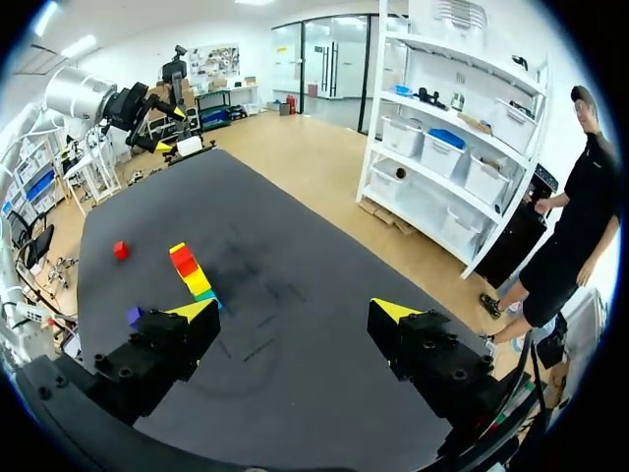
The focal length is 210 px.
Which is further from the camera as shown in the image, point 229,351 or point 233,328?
point 233,328

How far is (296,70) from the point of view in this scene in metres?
3.091

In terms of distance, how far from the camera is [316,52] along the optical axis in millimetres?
2666

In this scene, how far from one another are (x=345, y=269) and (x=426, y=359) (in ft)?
1.153

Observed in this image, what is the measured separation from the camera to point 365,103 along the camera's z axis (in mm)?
2696

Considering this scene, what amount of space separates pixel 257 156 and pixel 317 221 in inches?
81.73

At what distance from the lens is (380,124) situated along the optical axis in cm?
278.6

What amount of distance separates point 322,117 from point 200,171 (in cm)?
342.1

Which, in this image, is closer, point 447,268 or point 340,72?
point 447,268

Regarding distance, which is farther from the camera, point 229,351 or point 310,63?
point 310,63

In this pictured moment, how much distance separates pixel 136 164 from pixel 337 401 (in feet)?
11.640

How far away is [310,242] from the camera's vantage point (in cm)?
44.9

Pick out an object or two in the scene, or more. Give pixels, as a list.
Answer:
- loose red cube (121, 251)
- purple cube (134, 315)

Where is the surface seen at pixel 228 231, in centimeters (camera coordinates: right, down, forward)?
(-17.1, 0.6, 46.9)

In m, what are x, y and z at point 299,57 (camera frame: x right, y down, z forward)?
(-0.039, -3.159, 2.864)

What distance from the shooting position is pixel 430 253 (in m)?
1.330

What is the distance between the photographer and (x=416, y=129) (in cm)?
105.4

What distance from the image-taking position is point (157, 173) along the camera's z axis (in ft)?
2.239
